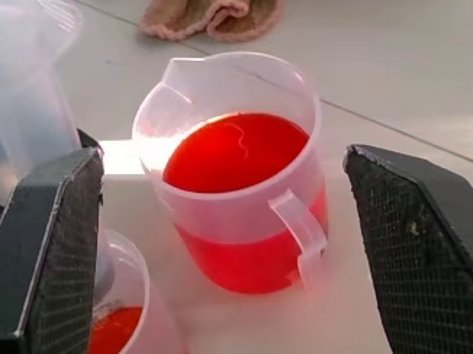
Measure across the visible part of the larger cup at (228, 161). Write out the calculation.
Actual size ≈ 13.0 cm
Endpoints: (222, 54), (237, 290)
Size in pixels = √((237 - 222)² + (290 - 54)²) = 236 px
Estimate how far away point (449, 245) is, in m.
0.067
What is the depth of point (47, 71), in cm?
16.1
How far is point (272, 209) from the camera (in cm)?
25.7
